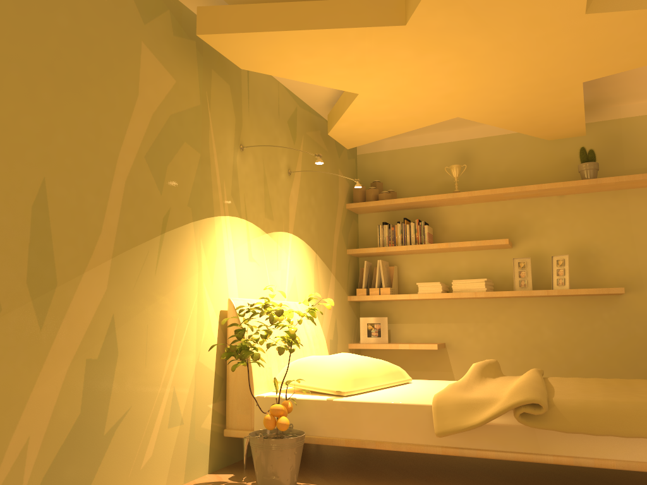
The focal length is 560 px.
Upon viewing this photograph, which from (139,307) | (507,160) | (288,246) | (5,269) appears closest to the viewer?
(5,269)

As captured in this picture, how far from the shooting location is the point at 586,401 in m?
2.28

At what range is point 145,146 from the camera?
2574 mm

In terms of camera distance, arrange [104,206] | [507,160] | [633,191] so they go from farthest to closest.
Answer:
[507,160] > [633,191] > [104,206]

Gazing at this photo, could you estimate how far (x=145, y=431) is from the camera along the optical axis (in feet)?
8.03

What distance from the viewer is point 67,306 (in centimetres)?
211

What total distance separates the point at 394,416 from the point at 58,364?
4.74ft

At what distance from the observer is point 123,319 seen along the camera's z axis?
7.79 ft

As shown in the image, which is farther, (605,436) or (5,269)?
(605,436)

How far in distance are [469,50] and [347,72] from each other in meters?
0.67

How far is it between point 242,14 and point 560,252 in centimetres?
305

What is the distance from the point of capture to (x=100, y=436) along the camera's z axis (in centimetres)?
222

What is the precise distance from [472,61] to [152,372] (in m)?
2.29

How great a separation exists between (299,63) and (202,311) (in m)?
1.43

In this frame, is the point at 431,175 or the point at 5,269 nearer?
the point at 5,269

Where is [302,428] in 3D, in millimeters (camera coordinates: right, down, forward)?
(-104, 915, 2754)

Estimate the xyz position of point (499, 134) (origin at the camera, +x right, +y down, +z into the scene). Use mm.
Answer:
(1480, -911, 4713)

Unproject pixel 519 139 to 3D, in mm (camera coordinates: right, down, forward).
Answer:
(1621, -856, 4643)

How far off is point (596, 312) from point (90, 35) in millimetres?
3858

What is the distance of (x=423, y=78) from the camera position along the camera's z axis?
10.7 ft

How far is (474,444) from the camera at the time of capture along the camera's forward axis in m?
2.42

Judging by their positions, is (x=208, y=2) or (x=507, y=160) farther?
(x=507, y=160)

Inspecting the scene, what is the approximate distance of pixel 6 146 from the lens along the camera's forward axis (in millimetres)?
1928
